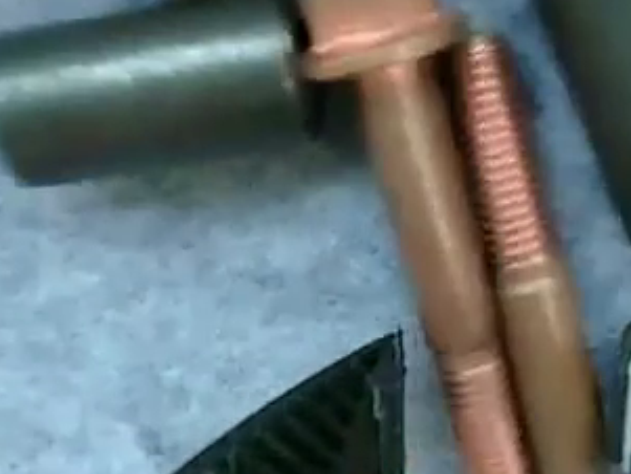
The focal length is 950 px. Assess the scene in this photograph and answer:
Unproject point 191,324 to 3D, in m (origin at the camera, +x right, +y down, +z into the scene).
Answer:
(-0.015, 0.011, 0.120)

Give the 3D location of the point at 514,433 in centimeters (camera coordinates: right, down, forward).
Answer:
(2.4, 2.3, 11.2)

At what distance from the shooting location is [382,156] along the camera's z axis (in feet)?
0.34

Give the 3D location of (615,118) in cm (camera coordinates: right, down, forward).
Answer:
(3.1, -1.2, 9.7)

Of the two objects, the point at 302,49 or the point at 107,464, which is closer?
the point at 302,49

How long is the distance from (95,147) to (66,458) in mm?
48

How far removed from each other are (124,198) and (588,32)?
5.7 cm

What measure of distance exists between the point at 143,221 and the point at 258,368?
23 millimetres

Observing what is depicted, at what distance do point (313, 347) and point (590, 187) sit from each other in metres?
0.04

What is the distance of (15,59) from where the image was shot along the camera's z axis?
9.8cm

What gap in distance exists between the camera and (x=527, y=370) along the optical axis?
0.357ft

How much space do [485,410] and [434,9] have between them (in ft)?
0.15

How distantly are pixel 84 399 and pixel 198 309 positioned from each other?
1.9cm

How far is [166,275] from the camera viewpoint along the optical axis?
0.389 ft

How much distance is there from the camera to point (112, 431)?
12.6 centimetres

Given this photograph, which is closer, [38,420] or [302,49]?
[302,49]

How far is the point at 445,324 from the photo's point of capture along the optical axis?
10.7 centimetres

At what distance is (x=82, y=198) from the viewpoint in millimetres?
116

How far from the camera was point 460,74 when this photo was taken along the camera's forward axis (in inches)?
4.07

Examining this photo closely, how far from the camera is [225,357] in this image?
0.398ft
